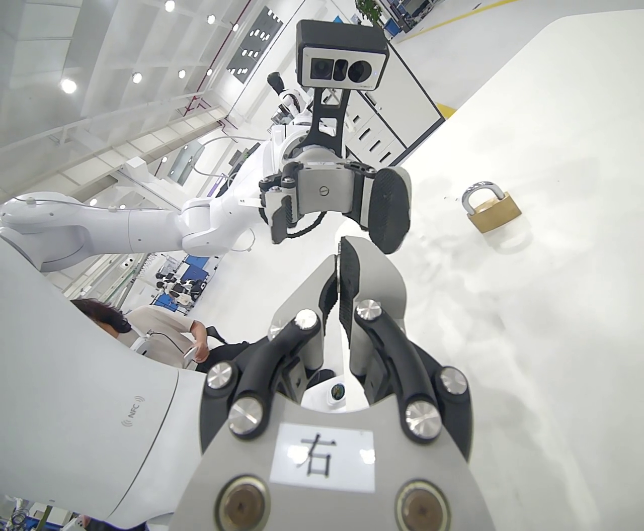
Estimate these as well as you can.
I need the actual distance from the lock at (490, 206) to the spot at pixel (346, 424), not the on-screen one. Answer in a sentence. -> The actual distance between the lock at (490, 206) and the spot at pixel (346, 424) is close to 27.1 cm.
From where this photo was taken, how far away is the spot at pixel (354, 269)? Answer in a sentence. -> The range from the camera to the spot at pixel (354, 269) is 10.5 cm.
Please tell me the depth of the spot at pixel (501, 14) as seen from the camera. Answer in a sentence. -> From the lens, the spot at pixel (501, 14) is about 213.3 cm away.
